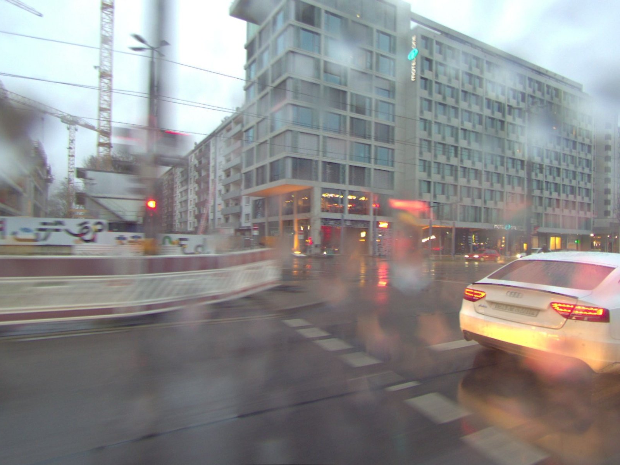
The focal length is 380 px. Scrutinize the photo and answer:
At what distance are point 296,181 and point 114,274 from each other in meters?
36.9

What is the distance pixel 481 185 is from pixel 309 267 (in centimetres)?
3537

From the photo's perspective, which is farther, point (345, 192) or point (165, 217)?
point (345, 192)

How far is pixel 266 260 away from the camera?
926cm

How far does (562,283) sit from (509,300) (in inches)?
19.8

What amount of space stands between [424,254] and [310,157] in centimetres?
1795

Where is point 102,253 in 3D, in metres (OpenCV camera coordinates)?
(-3.23, 0.32, 5.77)

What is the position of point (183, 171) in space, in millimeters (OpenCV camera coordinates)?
(-2397, -1110, 7082)

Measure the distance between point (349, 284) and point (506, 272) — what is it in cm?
675

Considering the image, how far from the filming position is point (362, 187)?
171 ft

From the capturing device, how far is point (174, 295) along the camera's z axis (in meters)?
6.69

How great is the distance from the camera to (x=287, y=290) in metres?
8.85

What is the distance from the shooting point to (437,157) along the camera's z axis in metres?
56.8

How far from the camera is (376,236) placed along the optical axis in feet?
175

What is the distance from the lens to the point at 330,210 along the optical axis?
48.9 m

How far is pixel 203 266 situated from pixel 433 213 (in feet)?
176

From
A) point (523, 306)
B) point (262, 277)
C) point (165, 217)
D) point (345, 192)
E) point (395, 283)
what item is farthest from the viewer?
point (345, 192)

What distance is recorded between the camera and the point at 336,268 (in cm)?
4234

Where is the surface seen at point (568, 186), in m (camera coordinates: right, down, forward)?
(50.38, -8.63, 77.31)

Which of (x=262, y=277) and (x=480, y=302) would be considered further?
(x=262, y=277)

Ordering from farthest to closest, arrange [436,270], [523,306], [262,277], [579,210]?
[579,210] > [262,277] > [436,270] > [523,306]

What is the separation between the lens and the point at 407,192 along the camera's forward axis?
5472 cm

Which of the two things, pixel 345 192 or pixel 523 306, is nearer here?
pixel 523 306
